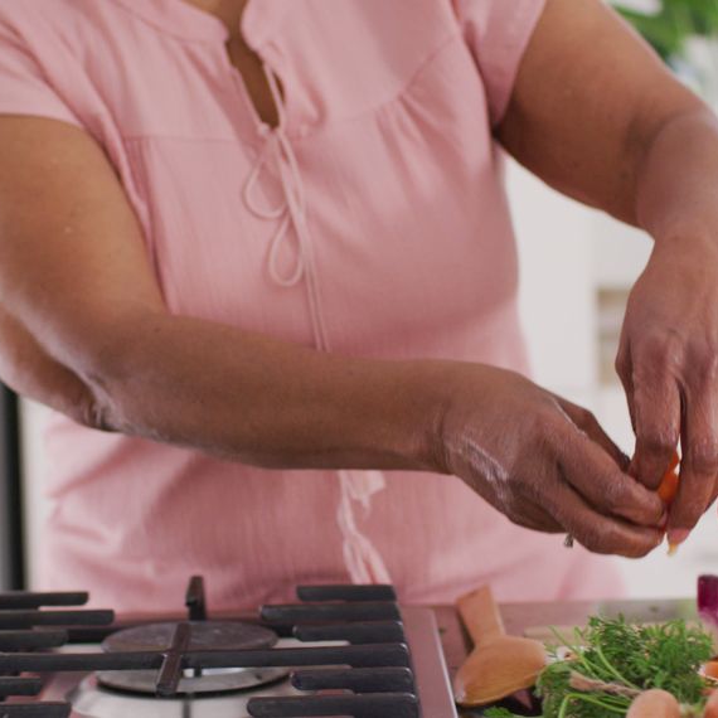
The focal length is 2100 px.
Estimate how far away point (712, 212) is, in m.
1.416
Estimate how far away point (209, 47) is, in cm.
169.1
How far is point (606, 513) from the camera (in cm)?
127.6
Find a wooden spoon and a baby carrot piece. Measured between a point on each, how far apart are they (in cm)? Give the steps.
Wooden spoon: at (493, 654), depth ≈ 131.9 cm
Baby carrot piece: at (670, 490), depth ≈ 128.8 cm
Difference across the image ≈ 15.0 cm
Depth difference = 131.9 - 128.8 = 3.1 cm
Total distance = sqrt(difference across the image^2 + depth difference^2) = sqrt(15.0^2 + 3.1^2) = 15.3 cm
